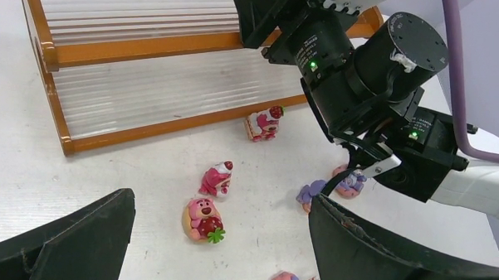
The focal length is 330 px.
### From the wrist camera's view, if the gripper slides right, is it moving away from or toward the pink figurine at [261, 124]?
toward

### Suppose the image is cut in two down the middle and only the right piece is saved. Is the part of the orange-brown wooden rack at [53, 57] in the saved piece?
no

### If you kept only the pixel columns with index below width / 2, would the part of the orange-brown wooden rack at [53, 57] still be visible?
yes

